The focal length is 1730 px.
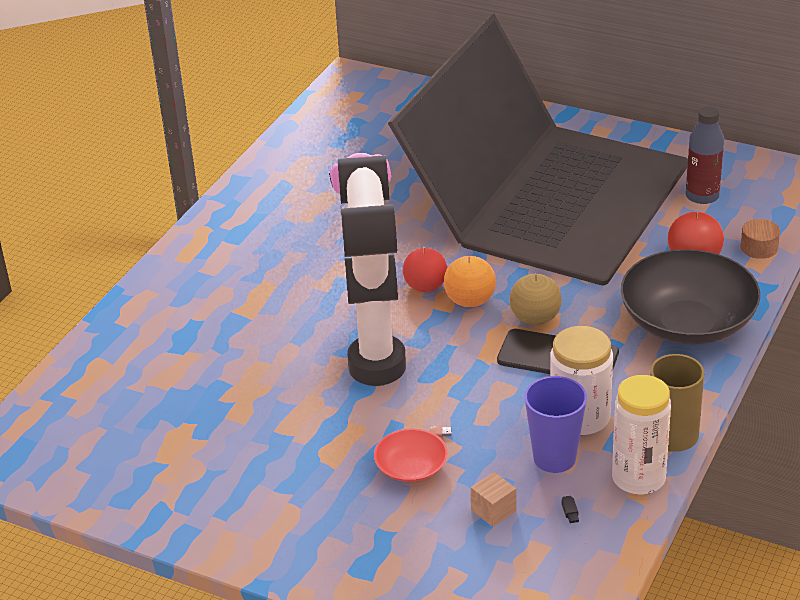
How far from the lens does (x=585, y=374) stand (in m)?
2.19

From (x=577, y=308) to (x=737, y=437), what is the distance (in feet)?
2.79

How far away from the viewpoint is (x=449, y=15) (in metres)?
2.93

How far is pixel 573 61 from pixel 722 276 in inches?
22.40

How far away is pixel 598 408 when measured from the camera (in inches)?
88.07

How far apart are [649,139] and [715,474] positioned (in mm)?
783

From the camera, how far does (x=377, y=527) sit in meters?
2.15

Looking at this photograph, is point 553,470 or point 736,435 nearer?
point 553,470

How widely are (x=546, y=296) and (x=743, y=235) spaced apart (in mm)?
344

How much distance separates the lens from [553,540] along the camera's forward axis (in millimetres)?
2122

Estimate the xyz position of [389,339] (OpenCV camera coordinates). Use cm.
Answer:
(-1.4, 5.4, 234.1)

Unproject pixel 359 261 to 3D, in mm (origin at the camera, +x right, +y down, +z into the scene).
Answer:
(-52, -49, 2199)

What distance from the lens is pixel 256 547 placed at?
7.005 feet

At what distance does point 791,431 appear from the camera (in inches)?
123.42

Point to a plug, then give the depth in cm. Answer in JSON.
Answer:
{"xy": [570, 509], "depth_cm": 214.8}

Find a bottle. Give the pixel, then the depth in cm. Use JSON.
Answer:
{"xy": [705, 158], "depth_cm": 261.0}

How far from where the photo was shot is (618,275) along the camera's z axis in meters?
2.53

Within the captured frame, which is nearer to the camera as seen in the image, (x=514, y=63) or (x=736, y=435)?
(x=514, y=63)

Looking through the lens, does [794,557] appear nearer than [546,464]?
No
